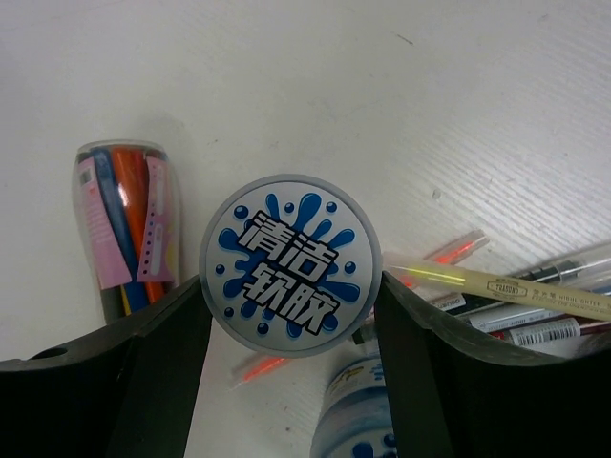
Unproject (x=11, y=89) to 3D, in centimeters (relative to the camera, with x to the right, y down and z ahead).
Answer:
(-18.1, -8.7, 22.8)

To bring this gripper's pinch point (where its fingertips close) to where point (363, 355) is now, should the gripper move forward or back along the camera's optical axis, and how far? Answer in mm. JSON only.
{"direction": "forward", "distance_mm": 46}

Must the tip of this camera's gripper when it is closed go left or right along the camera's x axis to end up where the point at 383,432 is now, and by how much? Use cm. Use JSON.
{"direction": "right", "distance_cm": 3.1}

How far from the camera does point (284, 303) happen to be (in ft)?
0.42

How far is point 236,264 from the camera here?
0.13m

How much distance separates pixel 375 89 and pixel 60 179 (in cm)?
19.0

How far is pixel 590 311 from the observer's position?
0.17 m

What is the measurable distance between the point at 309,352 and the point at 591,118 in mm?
174

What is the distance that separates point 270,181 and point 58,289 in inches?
6.78

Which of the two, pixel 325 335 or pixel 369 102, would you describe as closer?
pixel 325 335

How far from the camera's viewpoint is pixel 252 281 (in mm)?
128

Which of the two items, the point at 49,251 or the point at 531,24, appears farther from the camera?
the point at 49,251

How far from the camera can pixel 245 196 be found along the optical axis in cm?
13.0

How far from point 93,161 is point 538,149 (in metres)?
0.21

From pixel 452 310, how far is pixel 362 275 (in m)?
0.08

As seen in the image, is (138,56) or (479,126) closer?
(479,126)

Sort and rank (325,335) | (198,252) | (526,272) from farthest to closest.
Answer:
(198,252) → (526,272) → (325,335)

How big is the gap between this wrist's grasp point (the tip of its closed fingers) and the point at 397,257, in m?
0.07

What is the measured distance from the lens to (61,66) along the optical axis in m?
0.22

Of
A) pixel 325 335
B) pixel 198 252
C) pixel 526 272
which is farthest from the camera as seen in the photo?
pixel 198 252

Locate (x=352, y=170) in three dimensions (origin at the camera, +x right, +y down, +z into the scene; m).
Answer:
(0.024, -0.032, 0.197)

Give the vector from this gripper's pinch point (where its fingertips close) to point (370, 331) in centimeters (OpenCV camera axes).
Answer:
(3.7, 3.1, 4.0)

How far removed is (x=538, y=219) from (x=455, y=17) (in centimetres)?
11.0

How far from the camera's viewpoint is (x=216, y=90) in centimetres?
20.8

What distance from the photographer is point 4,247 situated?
0.749ft

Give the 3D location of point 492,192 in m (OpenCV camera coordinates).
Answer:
(0.092, -0.020, 0.186)

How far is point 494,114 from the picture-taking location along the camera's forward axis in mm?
186
